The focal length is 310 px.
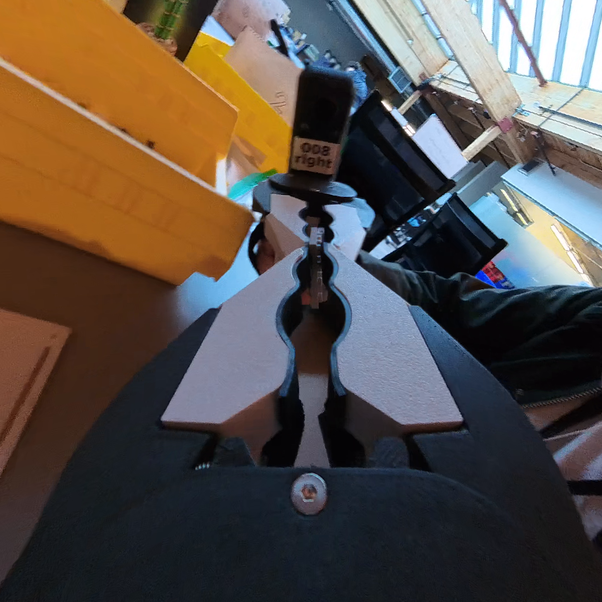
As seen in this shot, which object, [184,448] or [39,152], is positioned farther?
[39,152]

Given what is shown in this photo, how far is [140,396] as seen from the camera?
7.4cm

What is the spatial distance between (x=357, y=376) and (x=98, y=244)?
224mm

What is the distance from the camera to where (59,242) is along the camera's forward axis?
8.78 inches

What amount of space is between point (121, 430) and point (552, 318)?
0.48m

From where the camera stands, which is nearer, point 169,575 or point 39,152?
point 169,575

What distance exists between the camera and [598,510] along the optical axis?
0.917 feet

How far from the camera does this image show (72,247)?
22.7cm

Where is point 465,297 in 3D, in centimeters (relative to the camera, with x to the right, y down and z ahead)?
(24.7, -0.7, 44.9)

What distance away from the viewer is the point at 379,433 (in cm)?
6.8

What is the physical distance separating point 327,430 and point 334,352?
0.23 meters

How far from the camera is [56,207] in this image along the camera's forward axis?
0.20m

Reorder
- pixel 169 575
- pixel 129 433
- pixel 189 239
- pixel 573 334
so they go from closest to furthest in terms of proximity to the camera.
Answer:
1. pixel 169 575
2. pixel 129 433
3. pixel 189 239
4. pixel 573 334

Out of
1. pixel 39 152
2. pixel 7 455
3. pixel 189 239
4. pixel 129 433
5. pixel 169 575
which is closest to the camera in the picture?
pixel 169 575

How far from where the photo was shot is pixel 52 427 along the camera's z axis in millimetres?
164

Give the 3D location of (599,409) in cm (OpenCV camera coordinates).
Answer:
(31.3, 11.1, 31.5)

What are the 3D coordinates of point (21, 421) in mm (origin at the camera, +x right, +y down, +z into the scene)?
(-127, 54, 157)

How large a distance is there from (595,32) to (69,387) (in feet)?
23.85

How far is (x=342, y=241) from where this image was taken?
17.6cm

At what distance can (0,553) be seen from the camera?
0.13 meters

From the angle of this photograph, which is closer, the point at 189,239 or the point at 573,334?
the point at 189,239

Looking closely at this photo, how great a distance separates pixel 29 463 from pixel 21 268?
0.366ft

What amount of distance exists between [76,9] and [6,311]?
0.28m
